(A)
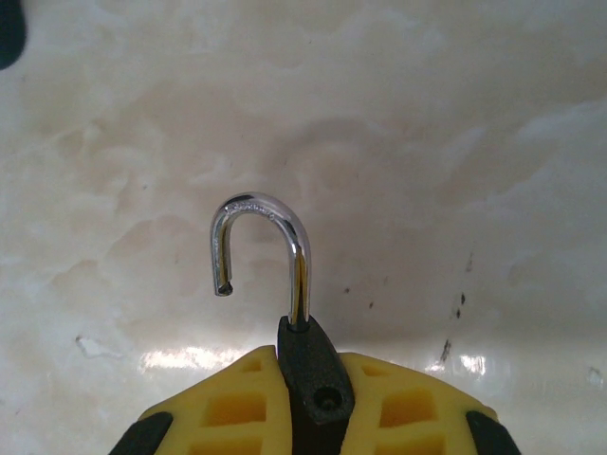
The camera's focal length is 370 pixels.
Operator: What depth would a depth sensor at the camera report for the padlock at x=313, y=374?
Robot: 0.077 m
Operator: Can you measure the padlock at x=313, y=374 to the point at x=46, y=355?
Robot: 0.107 m
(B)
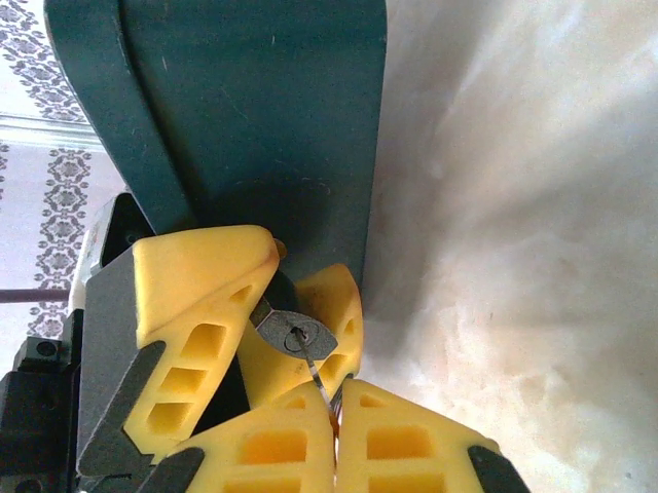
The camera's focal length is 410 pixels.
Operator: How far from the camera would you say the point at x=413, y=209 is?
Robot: 0.168 m
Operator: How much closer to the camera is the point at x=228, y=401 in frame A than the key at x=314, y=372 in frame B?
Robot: 0.044 m
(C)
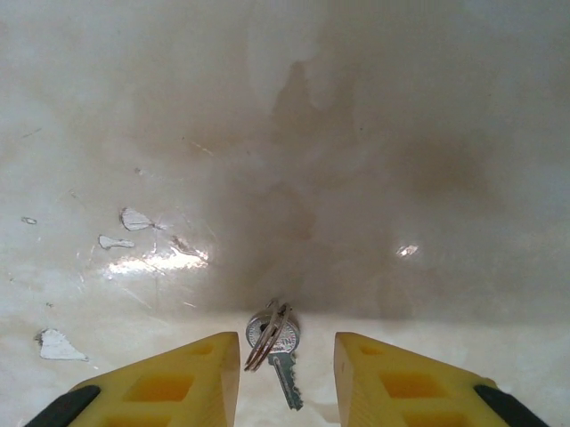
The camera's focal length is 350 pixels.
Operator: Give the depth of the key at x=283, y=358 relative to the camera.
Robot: 0.110 m
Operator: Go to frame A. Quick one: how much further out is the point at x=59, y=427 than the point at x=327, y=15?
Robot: 0.038 m
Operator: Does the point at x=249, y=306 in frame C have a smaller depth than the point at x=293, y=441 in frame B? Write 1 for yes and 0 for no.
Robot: 0
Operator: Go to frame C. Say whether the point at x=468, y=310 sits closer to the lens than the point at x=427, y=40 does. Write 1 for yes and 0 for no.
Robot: 0
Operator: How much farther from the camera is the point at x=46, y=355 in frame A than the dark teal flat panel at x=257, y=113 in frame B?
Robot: 0.027 m
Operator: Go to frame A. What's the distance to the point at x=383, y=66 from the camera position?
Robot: 0.096 m
